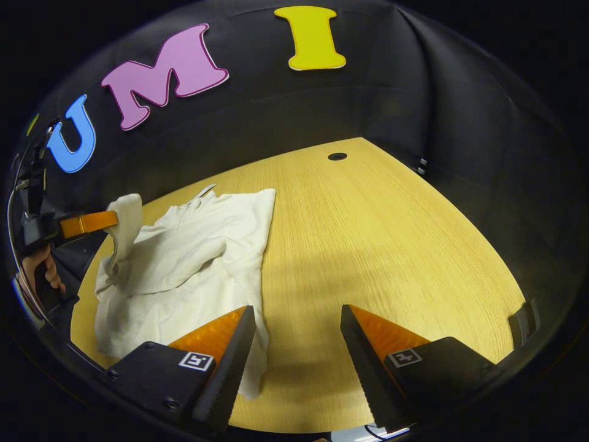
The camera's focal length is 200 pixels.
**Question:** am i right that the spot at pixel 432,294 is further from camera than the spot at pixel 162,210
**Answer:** No

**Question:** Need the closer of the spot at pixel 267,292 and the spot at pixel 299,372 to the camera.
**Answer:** The spot at pixel 299,372

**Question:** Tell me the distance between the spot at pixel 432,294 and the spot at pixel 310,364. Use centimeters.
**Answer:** Around 17.0cm

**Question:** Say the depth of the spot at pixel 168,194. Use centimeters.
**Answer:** Around 66.6cm

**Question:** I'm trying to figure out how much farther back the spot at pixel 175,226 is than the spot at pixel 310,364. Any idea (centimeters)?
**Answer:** Around 28.1cm

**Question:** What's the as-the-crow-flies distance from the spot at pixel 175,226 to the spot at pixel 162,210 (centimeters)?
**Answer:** Around 20.4cm

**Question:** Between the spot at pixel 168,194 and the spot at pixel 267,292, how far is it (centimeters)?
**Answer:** Around 66.6cm

